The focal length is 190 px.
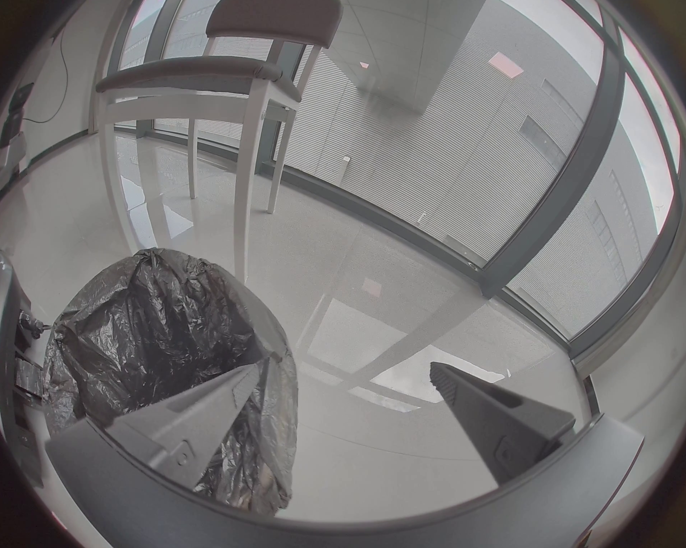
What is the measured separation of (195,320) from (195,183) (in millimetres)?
729

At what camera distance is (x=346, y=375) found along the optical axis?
0.372 m

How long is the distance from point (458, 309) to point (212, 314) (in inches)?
32.76

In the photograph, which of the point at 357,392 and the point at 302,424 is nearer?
the point at 302,424

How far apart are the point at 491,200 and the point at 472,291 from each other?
487mm

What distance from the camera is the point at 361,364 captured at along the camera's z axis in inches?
15.86

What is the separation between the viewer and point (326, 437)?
0.270 metres

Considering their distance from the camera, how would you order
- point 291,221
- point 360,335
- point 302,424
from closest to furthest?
point 302,424
point 360,335
point 291,221

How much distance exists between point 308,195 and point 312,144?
0.279m

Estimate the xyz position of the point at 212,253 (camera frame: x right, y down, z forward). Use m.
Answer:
(-0.368, -0.057, 0.457)

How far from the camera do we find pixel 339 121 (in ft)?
2.488

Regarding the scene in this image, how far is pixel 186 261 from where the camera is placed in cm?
14.5

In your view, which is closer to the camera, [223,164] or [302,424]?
[302,424]

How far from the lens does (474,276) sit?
928 millimetres

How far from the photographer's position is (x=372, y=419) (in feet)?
1.045

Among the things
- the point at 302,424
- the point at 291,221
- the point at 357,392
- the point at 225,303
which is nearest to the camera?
the point at 225,303

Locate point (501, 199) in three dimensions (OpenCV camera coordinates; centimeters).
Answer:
(81.2, -37.9, 73.6)

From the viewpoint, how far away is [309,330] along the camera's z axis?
1.373 ft

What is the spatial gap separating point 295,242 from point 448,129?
2.780 ft

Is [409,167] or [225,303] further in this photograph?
[409,167]

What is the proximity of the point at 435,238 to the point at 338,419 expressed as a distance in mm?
970

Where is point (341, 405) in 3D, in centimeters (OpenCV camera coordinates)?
(-0.2, 26.2, 32.3)

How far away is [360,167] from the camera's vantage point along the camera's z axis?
870 millimetres
